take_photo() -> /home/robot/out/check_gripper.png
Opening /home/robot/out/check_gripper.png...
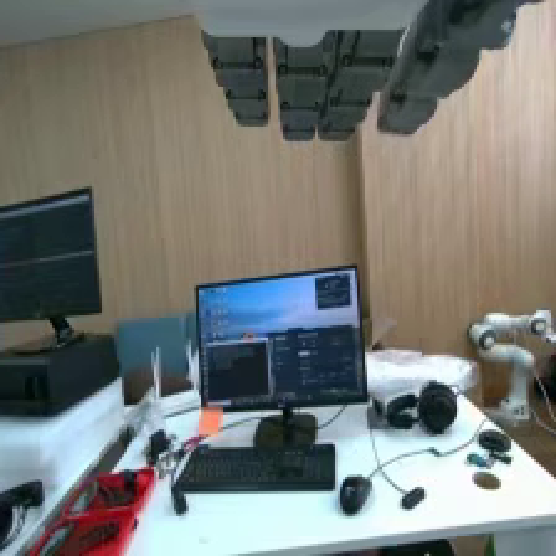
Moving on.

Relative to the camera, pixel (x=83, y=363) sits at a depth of 1.16 metres.
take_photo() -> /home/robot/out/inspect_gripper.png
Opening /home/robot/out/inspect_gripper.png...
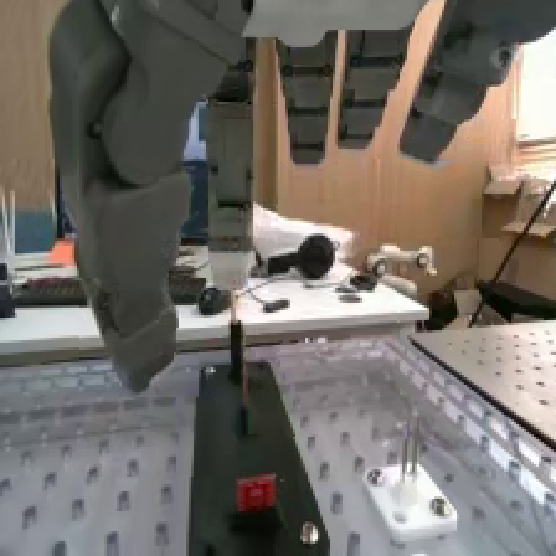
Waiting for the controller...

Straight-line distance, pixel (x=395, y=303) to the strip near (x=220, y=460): 0.66 metres.
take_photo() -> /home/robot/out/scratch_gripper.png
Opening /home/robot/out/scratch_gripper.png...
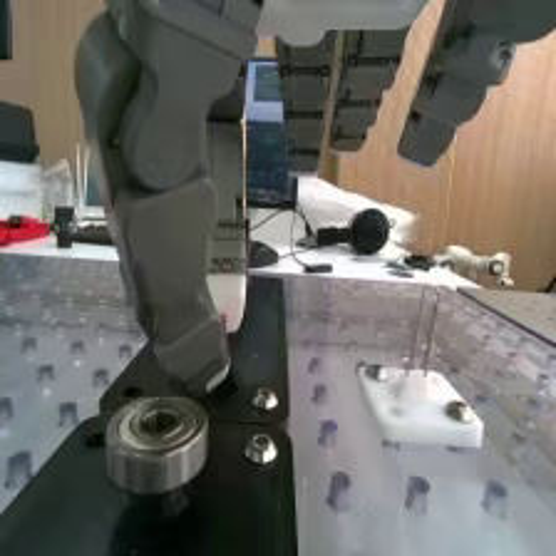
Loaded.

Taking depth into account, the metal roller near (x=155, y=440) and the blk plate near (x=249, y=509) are 0.03 metres apart.
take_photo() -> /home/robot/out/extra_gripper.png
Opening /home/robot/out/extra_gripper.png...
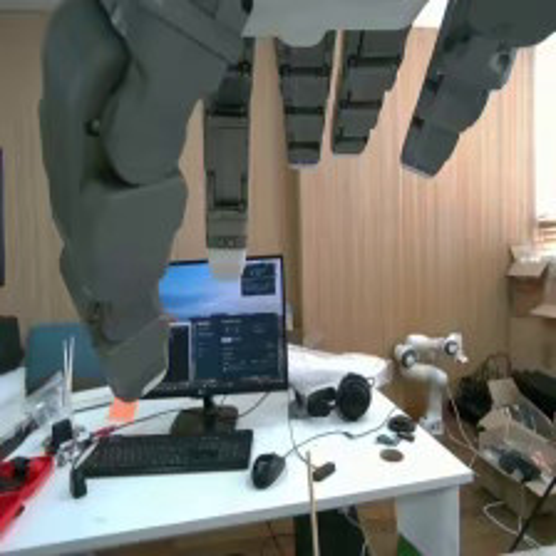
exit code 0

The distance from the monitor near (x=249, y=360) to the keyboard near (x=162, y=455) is 0.32 metres.
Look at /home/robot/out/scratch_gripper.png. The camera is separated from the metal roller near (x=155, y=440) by 0.08 metres.
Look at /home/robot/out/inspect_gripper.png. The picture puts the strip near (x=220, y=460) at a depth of 0.22 metres.
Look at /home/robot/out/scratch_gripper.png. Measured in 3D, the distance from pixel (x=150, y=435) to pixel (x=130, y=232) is 0.04 metres.
